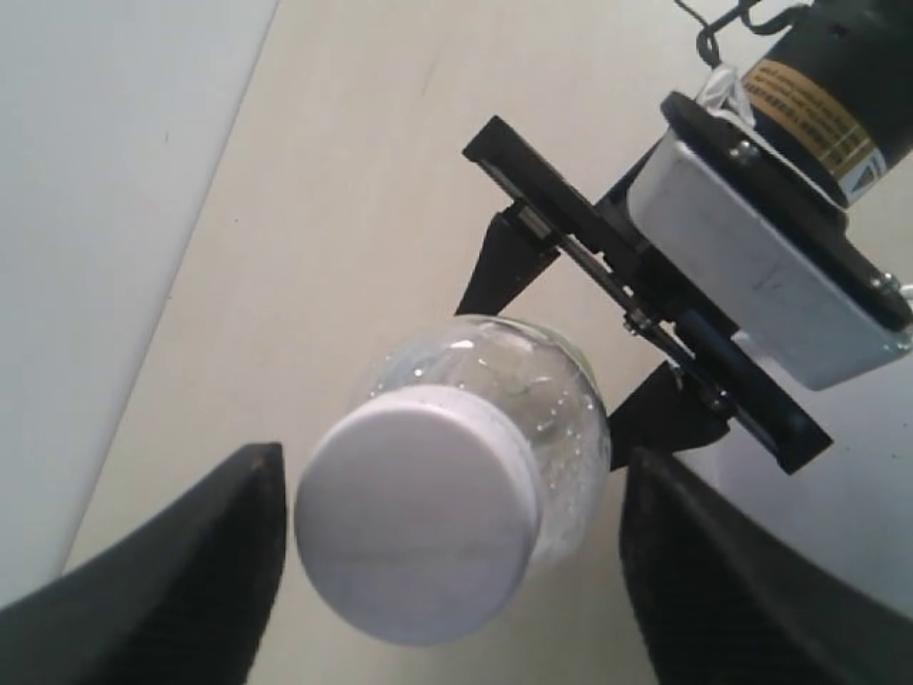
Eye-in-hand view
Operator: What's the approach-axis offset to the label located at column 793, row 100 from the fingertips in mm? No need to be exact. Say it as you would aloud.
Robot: one hundred twenty-two millimetres
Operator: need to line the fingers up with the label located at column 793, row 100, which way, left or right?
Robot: right
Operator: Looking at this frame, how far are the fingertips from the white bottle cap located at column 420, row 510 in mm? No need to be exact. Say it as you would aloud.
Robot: nineteen millimetres
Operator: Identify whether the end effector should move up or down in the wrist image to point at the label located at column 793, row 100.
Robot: up
